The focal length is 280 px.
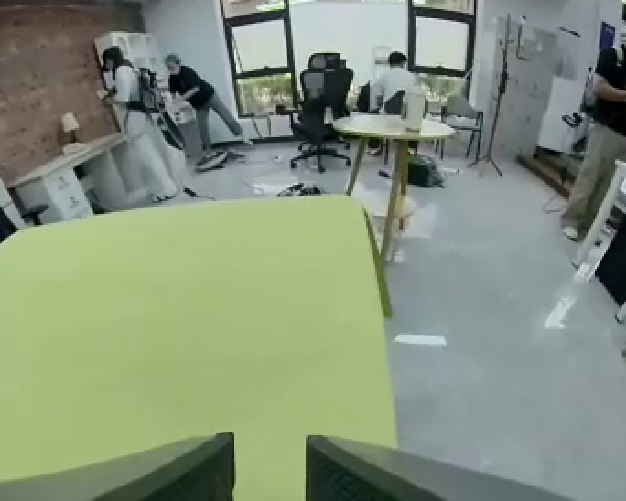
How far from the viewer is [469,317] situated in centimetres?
199.6

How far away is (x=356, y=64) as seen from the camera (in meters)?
6.24

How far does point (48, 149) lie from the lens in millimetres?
3104

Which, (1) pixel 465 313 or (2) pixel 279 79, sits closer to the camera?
(1) pixel 465 313

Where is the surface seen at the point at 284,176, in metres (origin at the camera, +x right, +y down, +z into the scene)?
(-0.425, -1.176, 4.499)

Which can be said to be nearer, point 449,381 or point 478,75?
point 449,381

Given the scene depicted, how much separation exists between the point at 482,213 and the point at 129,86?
463.1cm

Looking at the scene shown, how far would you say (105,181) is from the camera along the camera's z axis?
3659 millimetres

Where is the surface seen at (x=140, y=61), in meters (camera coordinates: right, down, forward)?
(-3.268, -4.037, 4.731)

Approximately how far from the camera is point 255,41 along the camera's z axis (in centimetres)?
608.5

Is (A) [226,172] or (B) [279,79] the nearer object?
(A) [226,172]

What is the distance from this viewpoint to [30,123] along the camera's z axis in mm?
2741

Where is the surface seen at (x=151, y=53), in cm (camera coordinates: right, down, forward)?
(-327.6, -449.3, 513.4)

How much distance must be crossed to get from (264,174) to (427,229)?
9.020ft

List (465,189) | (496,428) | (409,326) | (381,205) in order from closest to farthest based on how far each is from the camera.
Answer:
(496,428), (409,326), (381,205), (465,189)

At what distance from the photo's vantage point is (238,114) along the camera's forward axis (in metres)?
6.93

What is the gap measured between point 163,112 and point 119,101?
65.8cm

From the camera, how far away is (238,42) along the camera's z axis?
608.3 cm

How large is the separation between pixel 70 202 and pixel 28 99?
6.184 feet

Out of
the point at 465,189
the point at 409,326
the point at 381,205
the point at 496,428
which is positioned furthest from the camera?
the point at 465,189

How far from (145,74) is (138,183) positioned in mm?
1833

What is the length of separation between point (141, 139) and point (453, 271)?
4019mm

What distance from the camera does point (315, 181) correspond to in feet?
13.93
